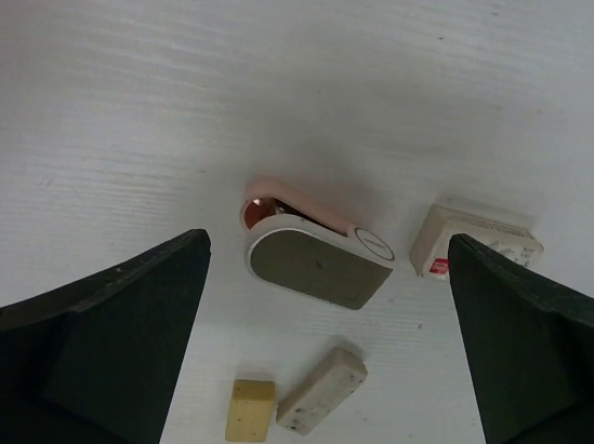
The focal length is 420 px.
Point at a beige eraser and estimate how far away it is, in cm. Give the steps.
Pixel: (253, 398)
Edges: (229, 408), (271, 415)
Apparent size = sqrt((271 - 229)**2 + (415 - 408)**2) = 43 px
Actual size ~ 2.2 cm
Depth = focal length * actual size / apparent size = 420 * 2.2 / 43 = 21.5 cm
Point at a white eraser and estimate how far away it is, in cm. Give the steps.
Pixel: (340, 374)
Edges: (305, 378), (335, 407)
Apparent size = sqrt((335 - 305)**2 + (407 - 378)**2) = 42 px
Actual size ~ 2.3 cm
Depth = focal length * actual size / apparent size = 420 * 2.3 / 42 = 23.0 cm
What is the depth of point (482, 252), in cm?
11.9
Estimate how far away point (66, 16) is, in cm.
14.1
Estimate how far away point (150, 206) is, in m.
0.174
